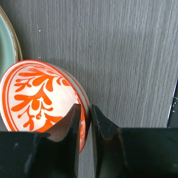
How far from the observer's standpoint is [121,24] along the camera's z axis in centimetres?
16.2

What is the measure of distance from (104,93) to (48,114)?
75 millimetres

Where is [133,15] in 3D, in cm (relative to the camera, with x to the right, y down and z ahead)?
(4.9, -8.0, 15.7)

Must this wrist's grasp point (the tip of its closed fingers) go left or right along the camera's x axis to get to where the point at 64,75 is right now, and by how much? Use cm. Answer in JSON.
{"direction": "left", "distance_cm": 1.9}

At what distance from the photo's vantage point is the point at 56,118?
17.9cm

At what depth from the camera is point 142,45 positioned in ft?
0.53

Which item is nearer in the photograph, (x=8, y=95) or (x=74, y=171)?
(x=74, y=171)

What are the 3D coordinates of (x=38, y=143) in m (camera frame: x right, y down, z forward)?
(-0.011, 0.012, 0.032)

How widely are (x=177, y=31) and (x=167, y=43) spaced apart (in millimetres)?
14

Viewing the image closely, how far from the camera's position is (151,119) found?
18.0 centimetres

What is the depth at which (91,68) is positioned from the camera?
0.18 metres

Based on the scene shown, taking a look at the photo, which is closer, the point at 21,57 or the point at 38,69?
the point at 38,69

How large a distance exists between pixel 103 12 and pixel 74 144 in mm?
148

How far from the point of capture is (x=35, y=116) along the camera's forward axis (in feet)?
0.59

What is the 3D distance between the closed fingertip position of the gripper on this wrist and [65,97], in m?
0.04

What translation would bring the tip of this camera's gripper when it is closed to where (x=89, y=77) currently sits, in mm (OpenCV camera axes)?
(4, -34, 39)

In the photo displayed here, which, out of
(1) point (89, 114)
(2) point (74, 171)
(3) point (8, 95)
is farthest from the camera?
(3) point (8, 95)

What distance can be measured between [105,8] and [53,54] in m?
0.09

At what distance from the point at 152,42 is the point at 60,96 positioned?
122 mm

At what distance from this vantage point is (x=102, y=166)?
2.56 inches

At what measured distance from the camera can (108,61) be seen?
0.18m

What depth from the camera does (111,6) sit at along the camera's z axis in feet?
0.53

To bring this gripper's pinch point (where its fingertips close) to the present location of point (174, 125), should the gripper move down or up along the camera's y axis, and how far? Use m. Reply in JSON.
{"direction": "down", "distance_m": 0.025}

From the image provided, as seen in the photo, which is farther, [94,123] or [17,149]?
[94,123]

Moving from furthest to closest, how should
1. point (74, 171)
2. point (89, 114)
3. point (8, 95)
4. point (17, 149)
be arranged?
1. point (8, 95)
2. point (89, 114)
3. point (74, 171)
4. point (17, 149)

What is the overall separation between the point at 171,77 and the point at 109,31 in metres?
0.09

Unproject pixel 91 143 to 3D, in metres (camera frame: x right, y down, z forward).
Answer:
(0.004, 0.080, 0.213)
